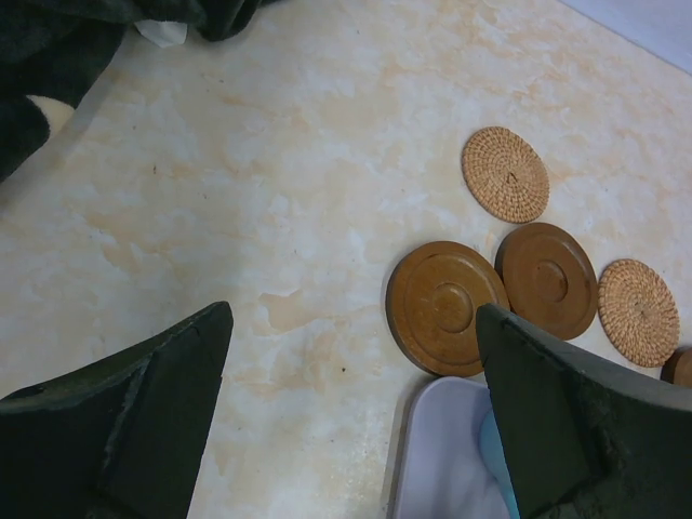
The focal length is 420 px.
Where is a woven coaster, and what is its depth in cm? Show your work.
Position in the image: (505, 175)
Endpoints: (469, 139), (542, 211)
Size in pixels = √((542 − 469)² + (211 − 139)²) = 103 px
True size ≈ 9.9 cm
Distance from the camera = focal length × true size ÷ size in pixels = 420 × 9.9 ÷ 103 = 40.4 cm
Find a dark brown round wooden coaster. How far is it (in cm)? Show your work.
Position in the image: (546, 273)
Endpoints: (526, 225), (572, 338)
Size in pixels = √((572 − 526)² + (338 − 225)²) = 122 px
True size ≈ 10.7 cm
Distance from the camera = focal length × true size ÷ size in pixels = 420 × 10.7 ÷ 122 = 36.8 cm
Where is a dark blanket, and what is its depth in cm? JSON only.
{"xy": [58, 43], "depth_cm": 22.7}
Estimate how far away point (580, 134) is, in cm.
46.0
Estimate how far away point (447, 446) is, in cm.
30.8
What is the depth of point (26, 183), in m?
0.26
